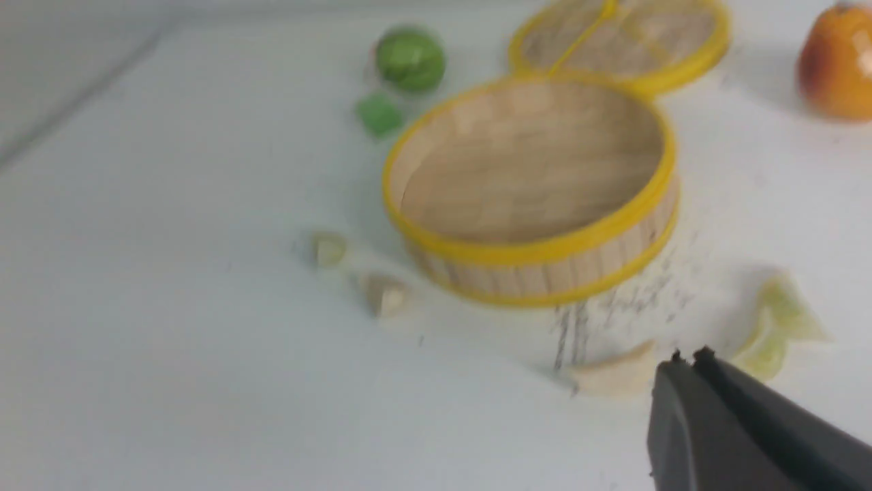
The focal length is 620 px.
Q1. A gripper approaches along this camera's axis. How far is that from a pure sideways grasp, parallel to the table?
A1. Roughly 43°

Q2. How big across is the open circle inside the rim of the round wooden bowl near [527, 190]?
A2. Roughly 8.2 inches

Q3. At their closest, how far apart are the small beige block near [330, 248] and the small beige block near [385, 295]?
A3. Roughly 1.6 inches

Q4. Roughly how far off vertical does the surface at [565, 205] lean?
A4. Roughly 87°

